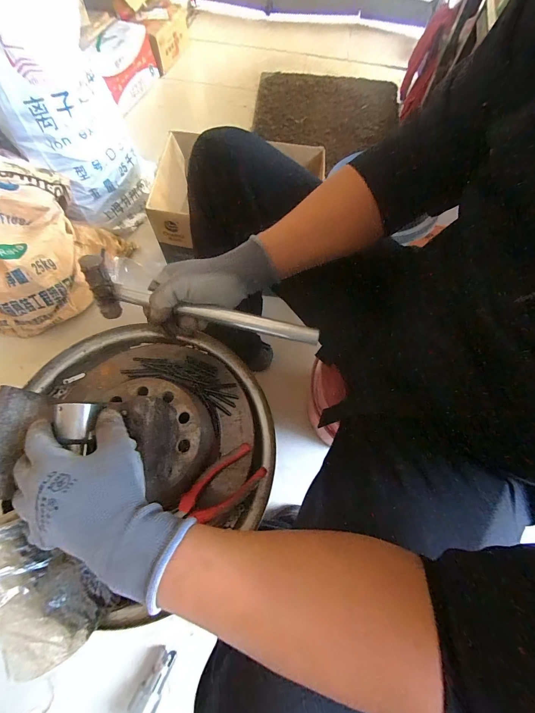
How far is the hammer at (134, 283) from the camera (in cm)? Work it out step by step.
Opposite edges: (83, 273), (317, 342)
Actual size across the view ≈ 28.6 cm
Size in the image = √((317 - 83)² + (342 - 273)²) = 244 px
Focal length ≈ 300 px
Distance = focal length · actual size / size in the image = 300 · 28.6 / 244 = 35.2 cm
